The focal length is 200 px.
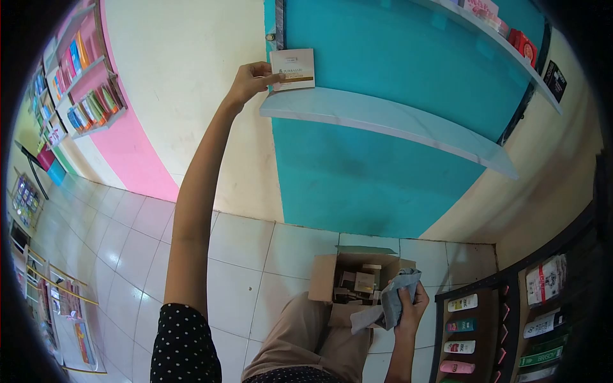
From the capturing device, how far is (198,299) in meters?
0.178

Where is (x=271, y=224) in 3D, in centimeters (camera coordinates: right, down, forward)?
(-16.9, 12.0, 90.5)

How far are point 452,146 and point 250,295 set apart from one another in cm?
82.8

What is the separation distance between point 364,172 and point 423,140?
274mm

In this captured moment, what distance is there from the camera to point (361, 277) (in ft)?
2.288

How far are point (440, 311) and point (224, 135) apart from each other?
3.341 feet

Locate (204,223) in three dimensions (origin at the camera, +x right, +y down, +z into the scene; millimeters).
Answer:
(-143, 35, 243)

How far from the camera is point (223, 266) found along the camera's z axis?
0.761 meters

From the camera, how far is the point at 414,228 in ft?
2.598

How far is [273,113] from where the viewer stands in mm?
294

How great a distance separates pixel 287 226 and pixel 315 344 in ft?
1.753

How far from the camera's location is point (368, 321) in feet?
1.060

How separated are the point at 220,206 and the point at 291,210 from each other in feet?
1.153

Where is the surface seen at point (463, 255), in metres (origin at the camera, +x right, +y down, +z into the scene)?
(0.853, 0.315, 0.794)

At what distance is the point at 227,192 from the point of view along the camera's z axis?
76.9 centimetres

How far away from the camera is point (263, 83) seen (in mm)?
281

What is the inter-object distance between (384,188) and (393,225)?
276 mm

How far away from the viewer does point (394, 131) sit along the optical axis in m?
0.296
